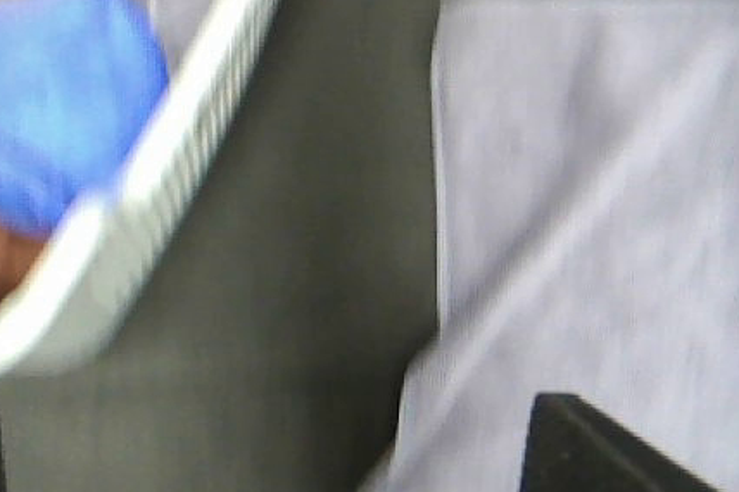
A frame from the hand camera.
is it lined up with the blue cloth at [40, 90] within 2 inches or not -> no
